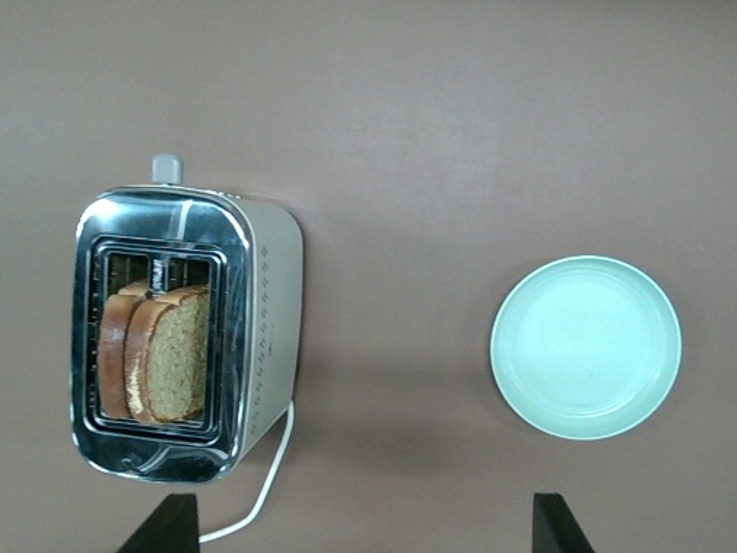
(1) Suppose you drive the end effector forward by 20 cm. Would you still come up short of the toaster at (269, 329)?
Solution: yes
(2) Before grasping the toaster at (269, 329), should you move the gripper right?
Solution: no
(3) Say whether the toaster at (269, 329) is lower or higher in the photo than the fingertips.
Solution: higher
